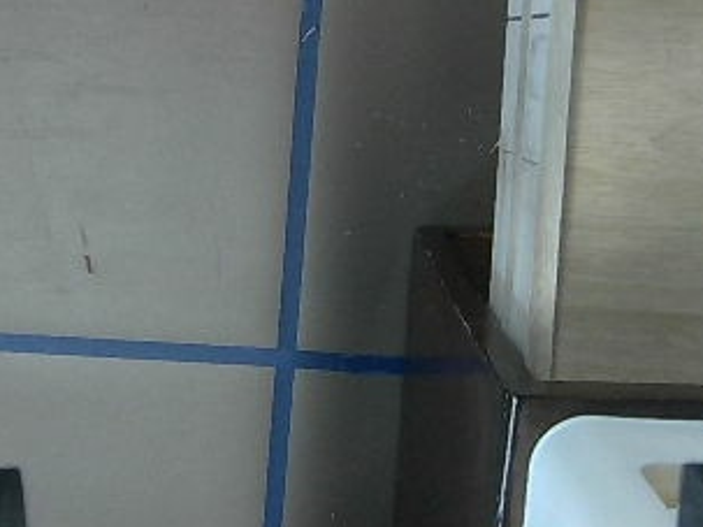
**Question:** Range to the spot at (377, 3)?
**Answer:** ~20.0 in.

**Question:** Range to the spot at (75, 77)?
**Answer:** ~20.0 in.

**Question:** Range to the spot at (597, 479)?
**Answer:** ~12.2 in.

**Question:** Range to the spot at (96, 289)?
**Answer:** ~21.1 in.

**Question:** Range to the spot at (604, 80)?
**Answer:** ~15.9 in.

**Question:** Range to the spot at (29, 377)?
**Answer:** ~21.6 in.

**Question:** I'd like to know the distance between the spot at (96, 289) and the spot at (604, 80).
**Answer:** ~10.6 in.

